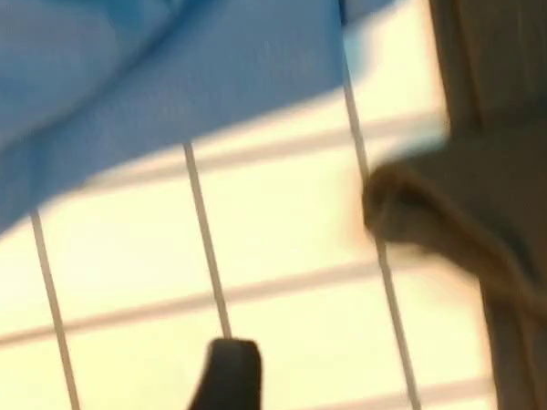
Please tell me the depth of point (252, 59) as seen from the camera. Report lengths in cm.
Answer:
About 22.4 centimetres
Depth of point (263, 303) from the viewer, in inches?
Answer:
About 9.3 inches
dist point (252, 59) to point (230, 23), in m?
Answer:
About 0.011 metres
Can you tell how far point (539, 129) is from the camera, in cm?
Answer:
About 23.7 centimetres
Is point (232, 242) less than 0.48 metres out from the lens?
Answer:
Yes
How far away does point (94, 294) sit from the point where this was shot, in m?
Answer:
About 0.233 metres
